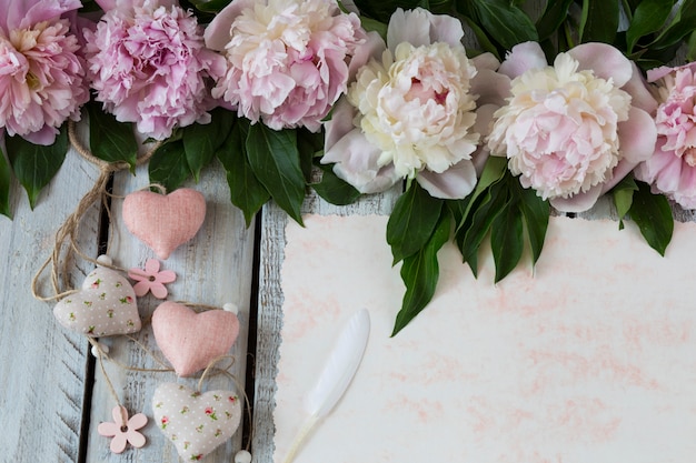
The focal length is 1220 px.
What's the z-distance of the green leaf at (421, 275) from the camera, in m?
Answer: 0.820 m.
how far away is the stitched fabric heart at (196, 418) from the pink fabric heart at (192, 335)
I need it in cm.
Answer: 5.3 cm.
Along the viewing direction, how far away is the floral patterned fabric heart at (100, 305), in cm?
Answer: 78.6 cm.
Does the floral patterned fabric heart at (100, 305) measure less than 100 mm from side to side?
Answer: Yes.
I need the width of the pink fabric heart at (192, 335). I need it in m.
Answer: 0.053 m.
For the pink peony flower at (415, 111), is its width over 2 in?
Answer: Yes.
